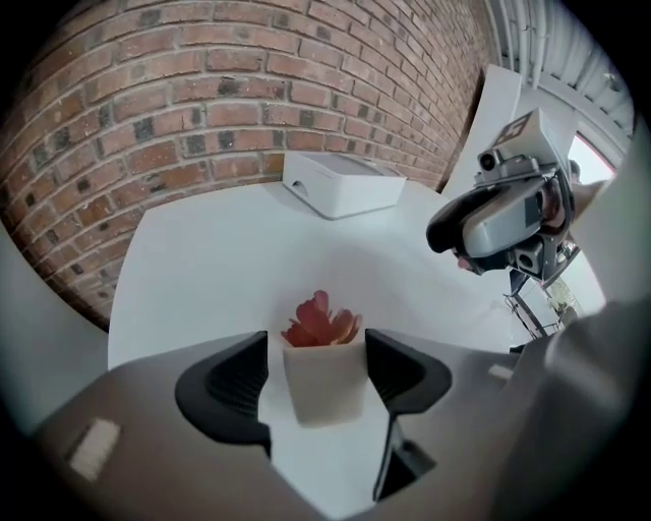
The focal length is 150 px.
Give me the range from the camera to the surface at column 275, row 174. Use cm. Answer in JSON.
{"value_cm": 37.2}
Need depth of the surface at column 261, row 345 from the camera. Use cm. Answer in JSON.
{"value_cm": 7.6}
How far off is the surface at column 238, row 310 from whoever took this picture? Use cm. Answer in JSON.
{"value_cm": 13.9}
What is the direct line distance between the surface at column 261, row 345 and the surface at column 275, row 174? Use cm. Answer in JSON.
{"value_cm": 41.2}
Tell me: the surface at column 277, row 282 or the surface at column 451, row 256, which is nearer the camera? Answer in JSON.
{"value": "surface at column 277, row 282"}
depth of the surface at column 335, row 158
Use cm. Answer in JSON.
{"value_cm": 35.1}
